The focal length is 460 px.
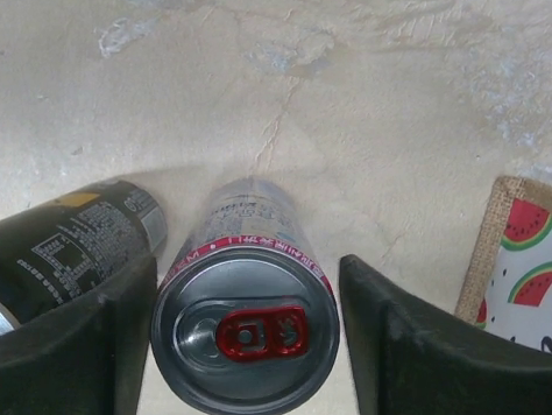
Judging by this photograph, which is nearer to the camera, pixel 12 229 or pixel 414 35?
pixel 12 229

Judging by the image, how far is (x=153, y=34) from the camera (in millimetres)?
233

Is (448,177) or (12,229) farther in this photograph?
(448,177)

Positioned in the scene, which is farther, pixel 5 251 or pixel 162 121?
pixel 162 121

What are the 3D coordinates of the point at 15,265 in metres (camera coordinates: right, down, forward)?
(-0.069, 0.015, 0.116)

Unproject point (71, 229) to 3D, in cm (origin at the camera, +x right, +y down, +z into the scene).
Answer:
(-7.0, 0.7, 15.2)

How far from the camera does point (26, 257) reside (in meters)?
0.12

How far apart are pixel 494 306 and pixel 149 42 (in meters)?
0.23

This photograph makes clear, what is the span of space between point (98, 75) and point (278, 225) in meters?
0.15

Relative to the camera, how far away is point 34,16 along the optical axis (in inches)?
8.97

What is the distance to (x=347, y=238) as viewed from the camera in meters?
0.26

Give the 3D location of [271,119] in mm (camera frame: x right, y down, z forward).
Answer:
(-2, -46, 244)

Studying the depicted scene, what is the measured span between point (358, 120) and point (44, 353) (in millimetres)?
204

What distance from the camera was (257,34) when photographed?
0.23 m

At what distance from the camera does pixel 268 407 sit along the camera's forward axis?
0.13 meters

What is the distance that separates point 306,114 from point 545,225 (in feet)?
0.43

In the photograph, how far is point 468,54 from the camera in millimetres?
242

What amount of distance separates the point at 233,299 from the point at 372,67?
16.6 cm

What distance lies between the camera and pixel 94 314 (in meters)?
0.09

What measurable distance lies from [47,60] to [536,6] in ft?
0.83

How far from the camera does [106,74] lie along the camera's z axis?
23.5 centimetres
